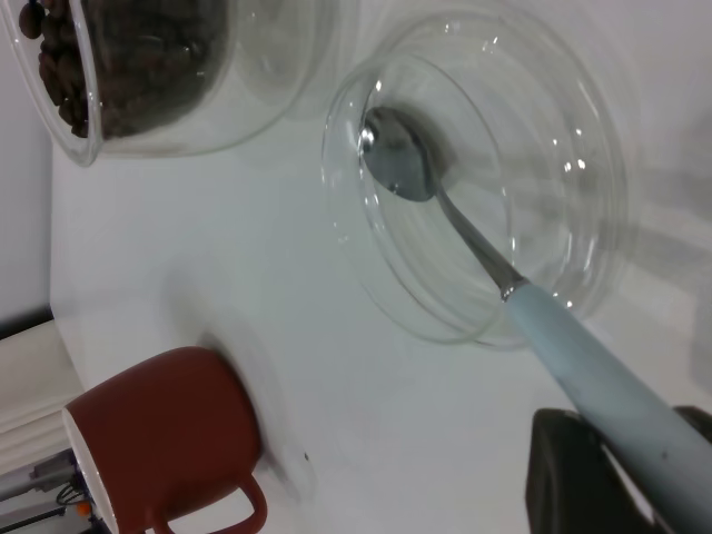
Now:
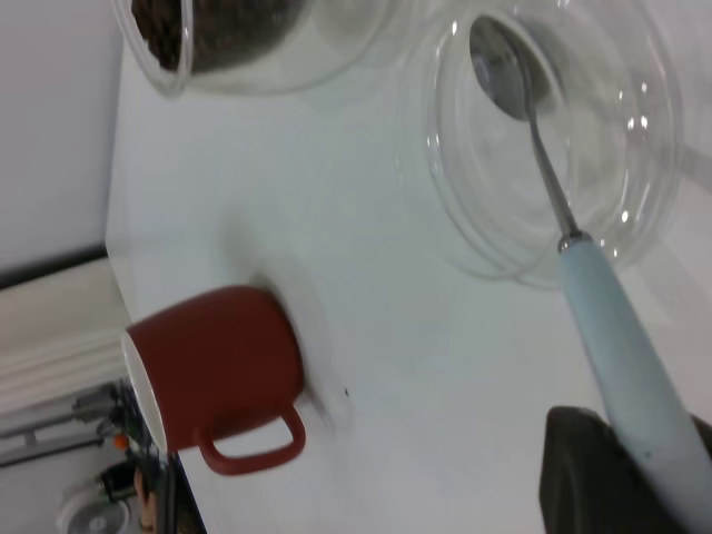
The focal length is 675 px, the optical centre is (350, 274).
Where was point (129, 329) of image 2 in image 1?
[69, 405]
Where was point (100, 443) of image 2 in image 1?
[62, 512]
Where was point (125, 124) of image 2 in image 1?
[61, 184]
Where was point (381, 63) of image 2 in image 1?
[311, 116]
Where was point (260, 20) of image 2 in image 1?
[174, 81]
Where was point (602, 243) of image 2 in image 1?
[555, 294]
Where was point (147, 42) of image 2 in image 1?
[58, 108]
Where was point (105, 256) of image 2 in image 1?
[51, 319]
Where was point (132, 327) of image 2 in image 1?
[73, 402]
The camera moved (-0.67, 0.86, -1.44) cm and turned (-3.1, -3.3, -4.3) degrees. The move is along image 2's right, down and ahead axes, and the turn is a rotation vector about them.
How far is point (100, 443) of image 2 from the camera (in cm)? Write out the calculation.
Same point in image 1: (62, 512)
Lens distortion: small
Corrected for the turn = (62, 512) rotated by (3.1, 3.3, 4.3) degrees = (96, 447)
Shift in x = 96 − 100 = -4 px, too small to triangulate
Depth by eye ≈ 190.2 cm
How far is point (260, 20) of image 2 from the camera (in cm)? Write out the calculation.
Same point in image 1: (174, 81)
Lens distortion: small
Corrected for the turn = (174, 81) rotated by (3.1, 3.3, 4.3) degrees = (229, 32)
Shift in x = 229 − 260 = -31 px
Pixels from centre = 229 − 350 = -121 px
Depth = (focal length × move right − pixels from centre × move ahead) / shift = (675 × (-0.67) − (-121) × (-1.44)) / (-31) = (-452.25 − 174.24) / (-31) = -626.49 / (-31) = 20.2 cm
